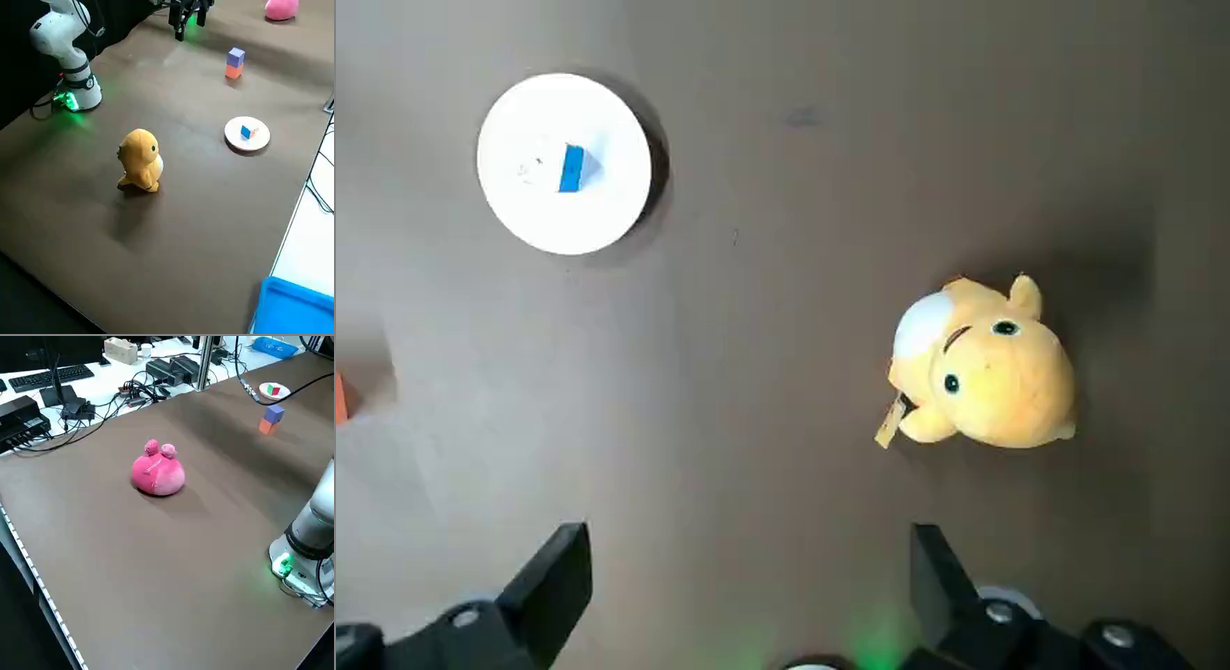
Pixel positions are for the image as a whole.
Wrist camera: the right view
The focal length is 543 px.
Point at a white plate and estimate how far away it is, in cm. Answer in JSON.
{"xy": [532, 210], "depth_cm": 58.6}
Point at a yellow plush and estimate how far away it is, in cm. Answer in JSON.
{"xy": [986, 368], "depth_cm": 40.8}
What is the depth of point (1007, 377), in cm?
40.1
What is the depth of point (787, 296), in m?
0.61
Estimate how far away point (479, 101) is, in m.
0.57
